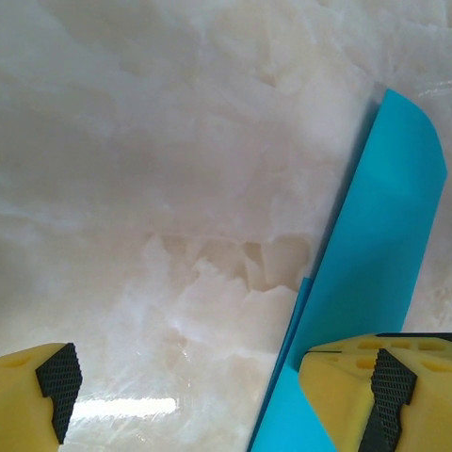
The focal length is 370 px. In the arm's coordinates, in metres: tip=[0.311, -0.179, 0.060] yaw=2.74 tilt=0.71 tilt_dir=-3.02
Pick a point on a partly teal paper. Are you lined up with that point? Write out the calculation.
Partly teal paper: at (360, 291)
Spot straight below the gripper: (147, 312)
Offset right in the image ≈ 0.115 m
Offset up in the image ≈ -0.010 m (as if seen from straight overhead; perspective puts the point's pixel above the landing spot)
Image right, in the arm's axes = (cos(yaw), sin(yaw)) = (cos(2.74), sin(2.74)) = (-0.920, 0.391)
Image up, in the arm's axes = (-sin(yaw), cos(yaw)) = (-0.391, -0.920)
Move = offset right × image right + offset up × image up = 0.115 × (-0.920, 0.391) + (-0.010) × (-0.391, -0.920) = (-0.102, 0.054) m
New position = tip + move = (0.311, -0.179) + (-0.102, 0.054) = (0.209, -0.125) m
Distance to move = √((-0.102)² + 0.054²) = 0.115 m
Lined up (within 0.02 m)? 0.115 ≥ 0.02, so no
